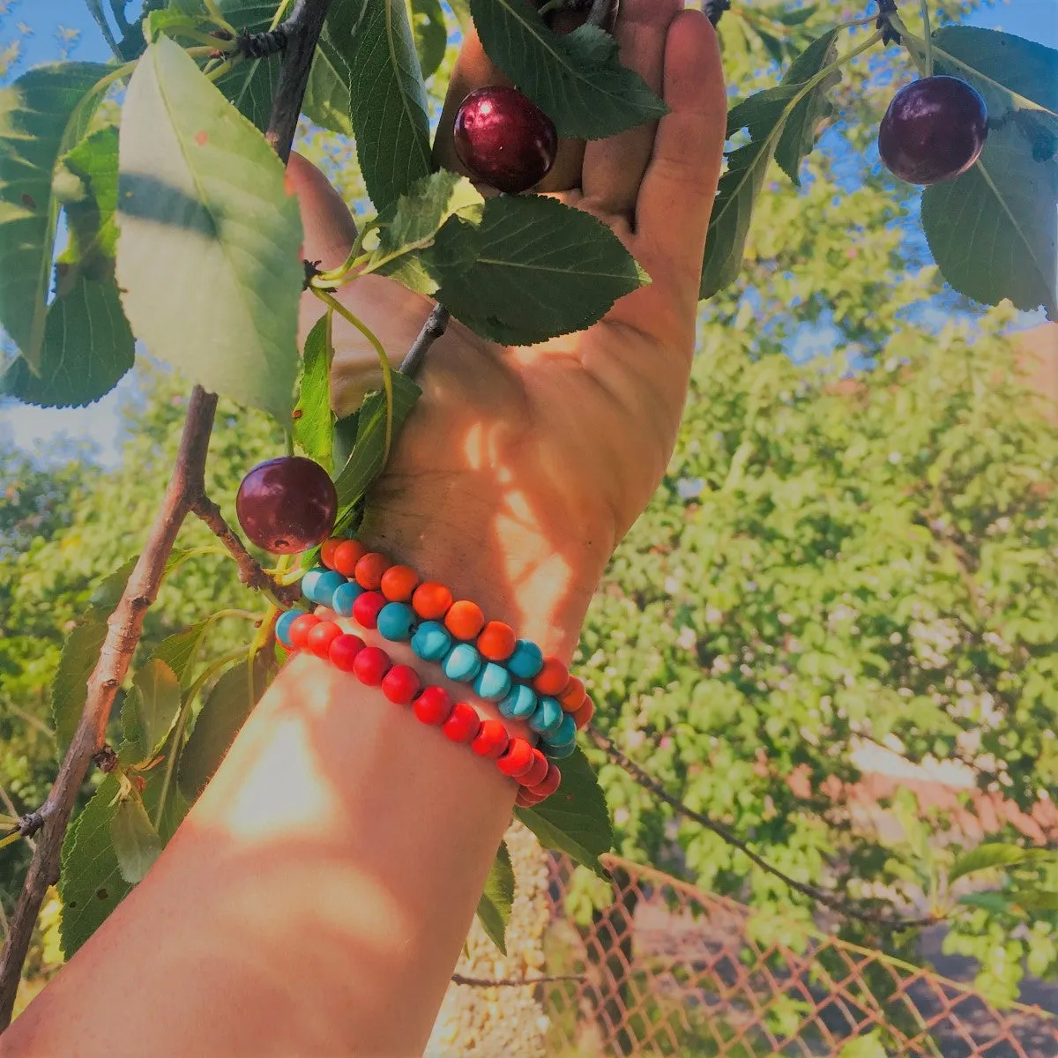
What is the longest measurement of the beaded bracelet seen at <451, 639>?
0.069m.
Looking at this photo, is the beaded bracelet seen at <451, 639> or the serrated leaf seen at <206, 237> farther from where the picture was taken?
The beaded bracelet.
